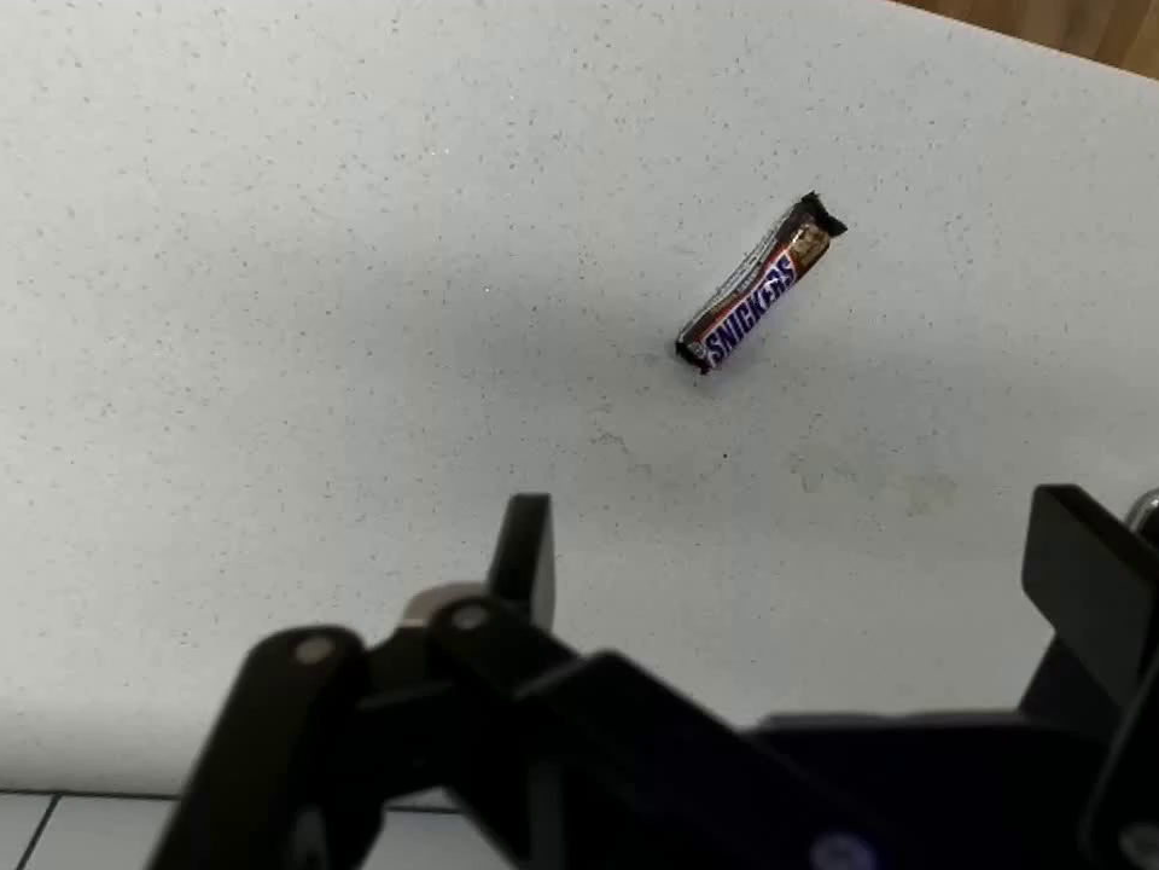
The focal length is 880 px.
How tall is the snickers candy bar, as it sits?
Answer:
roughly 2.5 centimeters
